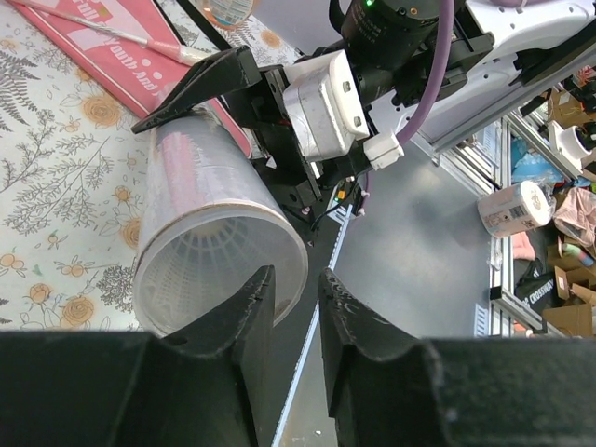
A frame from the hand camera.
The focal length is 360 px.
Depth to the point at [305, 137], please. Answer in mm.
195 mm

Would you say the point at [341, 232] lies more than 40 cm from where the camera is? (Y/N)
Y

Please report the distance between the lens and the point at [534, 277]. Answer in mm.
2564 mm

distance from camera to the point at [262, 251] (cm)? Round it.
17 cm

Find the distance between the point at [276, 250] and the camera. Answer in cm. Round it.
16 cm

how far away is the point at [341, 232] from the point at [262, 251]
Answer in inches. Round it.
17 in

